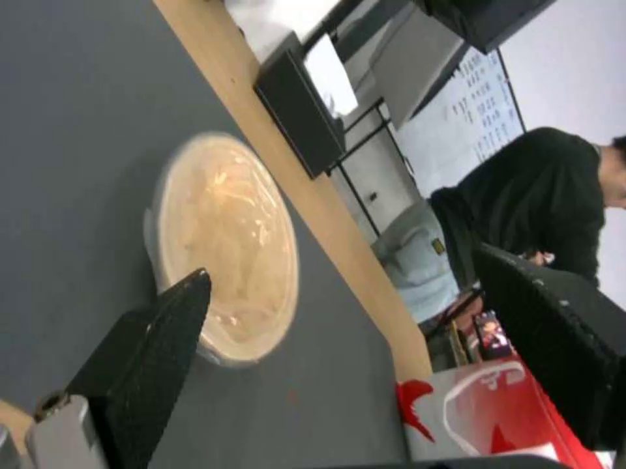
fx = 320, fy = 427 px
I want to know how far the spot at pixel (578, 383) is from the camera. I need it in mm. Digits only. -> 75
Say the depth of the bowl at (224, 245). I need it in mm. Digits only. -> 330
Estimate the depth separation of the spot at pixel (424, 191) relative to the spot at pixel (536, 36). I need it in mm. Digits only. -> 537
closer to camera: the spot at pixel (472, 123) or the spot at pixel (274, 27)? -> spot at pixel (274, 27)
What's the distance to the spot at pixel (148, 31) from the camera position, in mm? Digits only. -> 392
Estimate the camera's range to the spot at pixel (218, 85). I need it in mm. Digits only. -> 498
